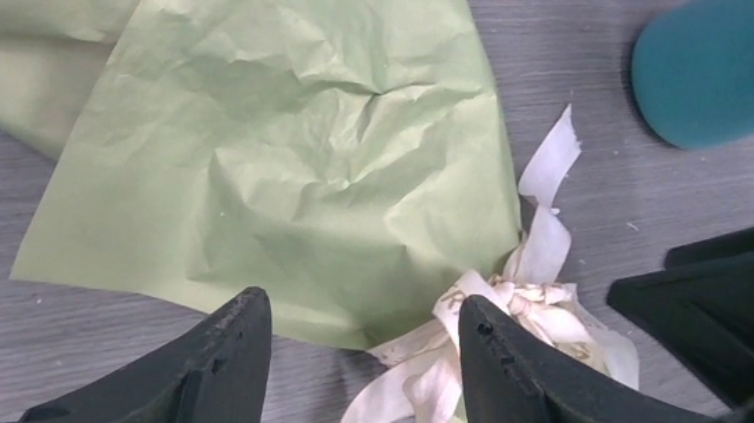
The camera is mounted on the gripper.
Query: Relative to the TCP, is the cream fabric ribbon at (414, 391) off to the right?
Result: yes
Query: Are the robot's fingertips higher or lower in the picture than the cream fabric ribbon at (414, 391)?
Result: higher
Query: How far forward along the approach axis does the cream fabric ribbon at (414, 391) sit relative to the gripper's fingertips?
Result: 0.9 inches
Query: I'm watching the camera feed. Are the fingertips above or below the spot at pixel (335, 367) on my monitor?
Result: above
